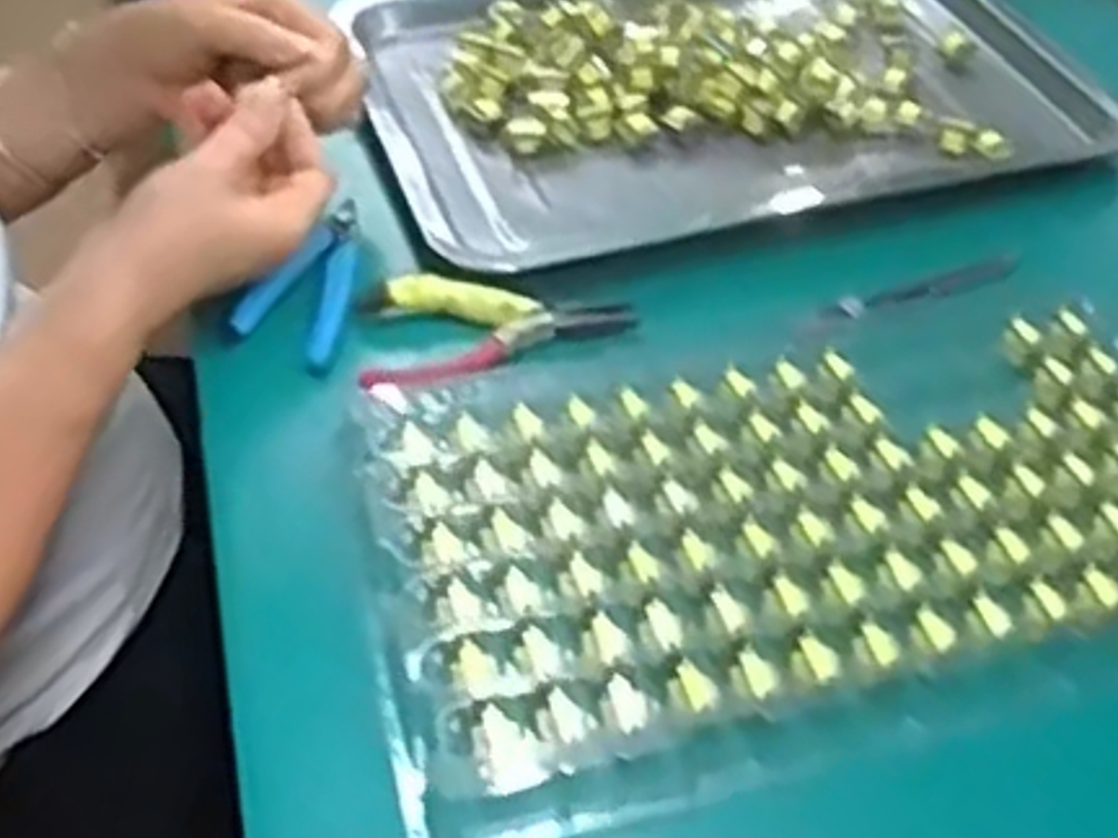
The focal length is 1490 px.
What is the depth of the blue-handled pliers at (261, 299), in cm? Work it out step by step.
Edges: (350, 200), (231, 339)
Real span parallel to the image plane ≈ 8.4 cm
Span in pixels = sqrt((350 - 231)^2 + (339 - 200)^2) = 183 px
Distance from the camera = focal length * real span / span in pixels = 1490 * 8.4 / 183 = 68.4 cm
